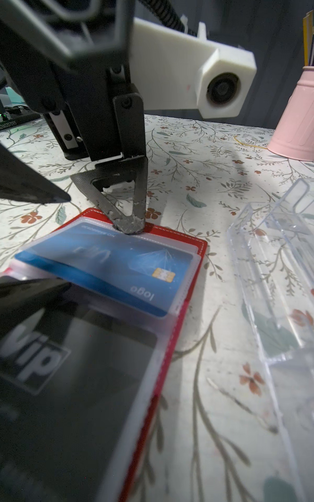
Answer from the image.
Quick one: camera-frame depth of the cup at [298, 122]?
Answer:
11.1 in
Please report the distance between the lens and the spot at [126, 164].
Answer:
5.9 in
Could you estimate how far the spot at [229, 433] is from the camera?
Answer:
2.7 in
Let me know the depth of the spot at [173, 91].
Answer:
4.8 in
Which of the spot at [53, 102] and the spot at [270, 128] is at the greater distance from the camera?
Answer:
the spot at [270, 128]
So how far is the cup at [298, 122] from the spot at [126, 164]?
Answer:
11.7 in
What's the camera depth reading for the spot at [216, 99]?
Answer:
4.8 in
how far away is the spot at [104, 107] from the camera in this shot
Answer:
4.7 in
